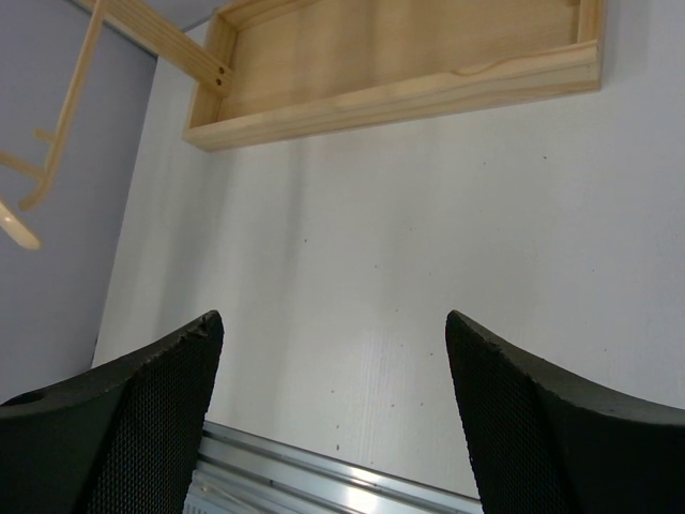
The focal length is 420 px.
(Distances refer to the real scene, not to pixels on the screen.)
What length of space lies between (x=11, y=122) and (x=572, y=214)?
34.64 inches

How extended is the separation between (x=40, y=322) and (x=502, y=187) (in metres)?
0.806

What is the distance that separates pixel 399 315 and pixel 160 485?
0.356m

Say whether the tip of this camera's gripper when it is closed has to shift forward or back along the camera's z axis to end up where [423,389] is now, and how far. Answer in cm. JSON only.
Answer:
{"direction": "forward", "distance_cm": 25.8}

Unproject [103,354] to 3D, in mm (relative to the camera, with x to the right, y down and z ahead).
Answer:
(-426, 168, 740)

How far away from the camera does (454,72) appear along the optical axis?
1.340 feet

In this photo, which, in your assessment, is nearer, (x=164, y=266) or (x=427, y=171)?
(x=427, y=171)

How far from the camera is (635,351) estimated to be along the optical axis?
32.1 centimetres

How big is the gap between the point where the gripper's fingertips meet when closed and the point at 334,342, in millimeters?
334

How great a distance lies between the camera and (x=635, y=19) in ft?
1.227

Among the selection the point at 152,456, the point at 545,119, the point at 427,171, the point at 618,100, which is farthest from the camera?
the point at 427,171

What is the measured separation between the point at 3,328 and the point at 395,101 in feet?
2.443

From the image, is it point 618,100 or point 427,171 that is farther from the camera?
point 427,171

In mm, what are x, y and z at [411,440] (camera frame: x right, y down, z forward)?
(66, 173, 401)

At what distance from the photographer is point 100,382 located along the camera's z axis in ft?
0.277

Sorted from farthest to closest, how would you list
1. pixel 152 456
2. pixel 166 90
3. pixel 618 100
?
pixel 166 90 > pixel 618 100 > pixel 152 456

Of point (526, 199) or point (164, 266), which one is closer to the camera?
point (526, 199)

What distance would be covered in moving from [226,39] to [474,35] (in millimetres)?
437

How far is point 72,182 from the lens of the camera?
0.800 m

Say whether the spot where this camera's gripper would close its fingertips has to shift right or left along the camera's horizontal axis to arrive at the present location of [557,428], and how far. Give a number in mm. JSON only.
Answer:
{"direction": "right", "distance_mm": 41}

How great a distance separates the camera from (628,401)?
0.245 ft

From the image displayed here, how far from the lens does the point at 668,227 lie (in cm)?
32.6

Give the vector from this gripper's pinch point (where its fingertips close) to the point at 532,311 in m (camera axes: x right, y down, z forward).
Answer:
(0.171, 0.024, 0.219)

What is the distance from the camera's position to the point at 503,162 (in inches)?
16.26

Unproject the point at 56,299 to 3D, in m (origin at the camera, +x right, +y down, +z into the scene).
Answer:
(-0.534, 0.072, 0.773)

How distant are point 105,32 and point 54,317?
0.585 m

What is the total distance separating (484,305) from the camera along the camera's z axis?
15.45 inches
